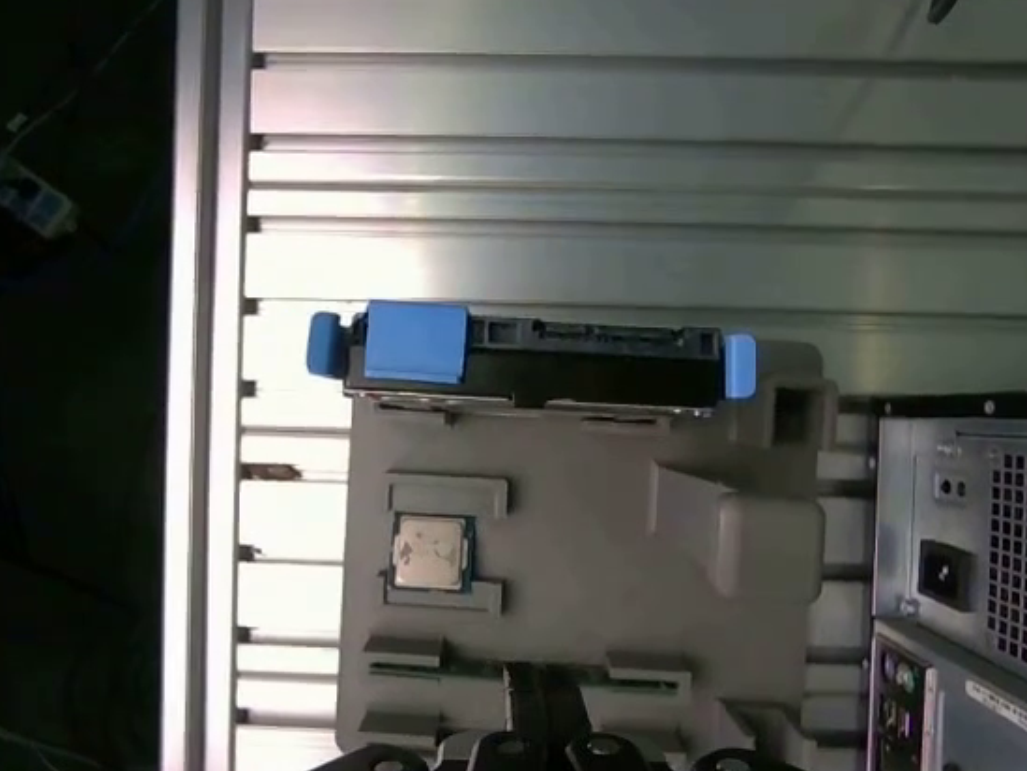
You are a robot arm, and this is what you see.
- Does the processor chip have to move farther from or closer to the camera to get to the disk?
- closer
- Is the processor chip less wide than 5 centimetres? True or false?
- true
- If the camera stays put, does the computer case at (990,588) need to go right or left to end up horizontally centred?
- left
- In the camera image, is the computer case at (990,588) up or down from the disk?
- down
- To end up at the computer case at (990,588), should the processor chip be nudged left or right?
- right
